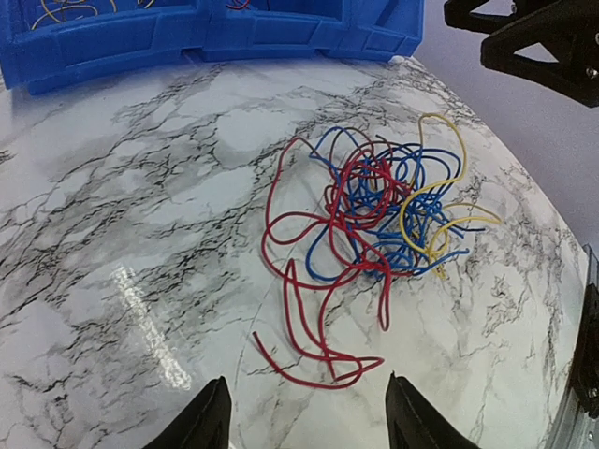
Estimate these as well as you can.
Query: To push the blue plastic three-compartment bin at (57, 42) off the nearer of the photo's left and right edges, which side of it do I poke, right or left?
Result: Right
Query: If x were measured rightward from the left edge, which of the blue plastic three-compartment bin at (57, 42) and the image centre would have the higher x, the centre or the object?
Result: The centre
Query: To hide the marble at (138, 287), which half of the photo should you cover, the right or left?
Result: Left
